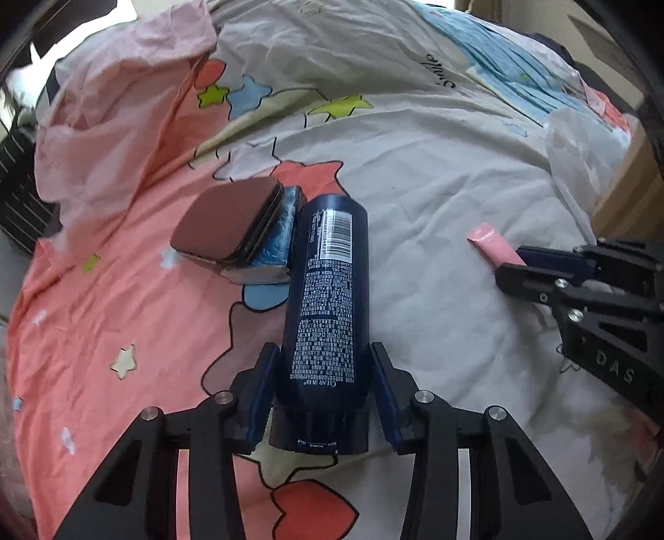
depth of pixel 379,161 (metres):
0.19
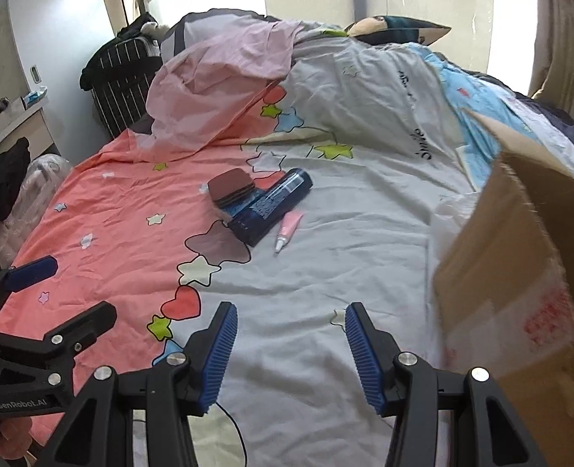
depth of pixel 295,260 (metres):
0.29
